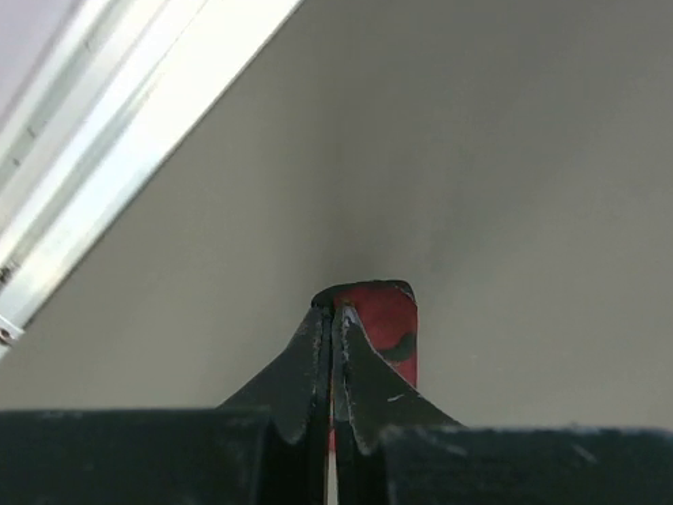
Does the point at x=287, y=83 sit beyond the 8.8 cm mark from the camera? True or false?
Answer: True
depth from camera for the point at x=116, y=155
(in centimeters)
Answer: Roughly 24.0 cm.
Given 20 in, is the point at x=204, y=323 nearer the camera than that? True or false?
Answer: True
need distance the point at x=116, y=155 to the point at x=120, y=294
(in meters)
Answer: About 0.071 m apart.
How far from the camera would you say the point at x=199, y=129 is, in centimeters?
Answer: That's 22.2 cm.
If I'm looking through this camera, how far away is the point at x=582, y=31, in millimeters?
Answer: 187 mm or so.
